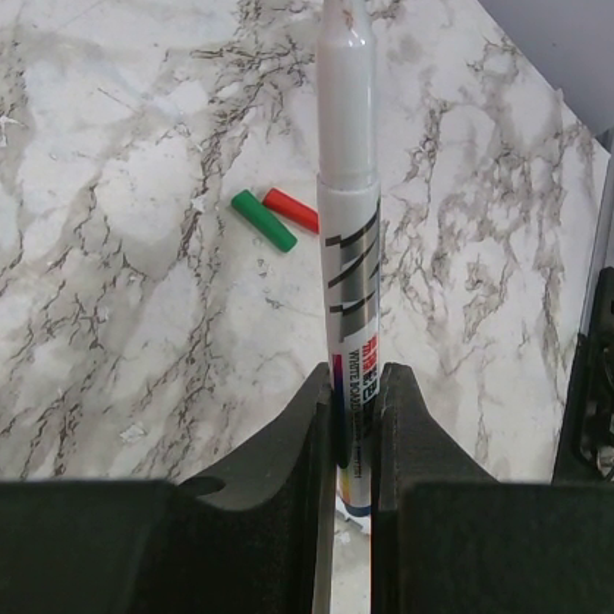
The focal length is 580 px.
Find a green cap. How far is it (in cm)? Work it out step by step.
Location: (245, 202)
Edge pixels: (236, 195), (292, 247)
Apparent span = √((292 - 236)² + (247 - 195)²) = 76 px
Actual span ≈ 4.1 cm
Distance from the camera = focal length · actual span / apparent span = 580 · 4.1 / 76 = 31.3 cm
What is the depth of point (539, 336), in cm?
46.0
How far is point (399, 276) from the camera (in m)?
0.382
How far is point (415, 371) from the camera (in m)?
0.369
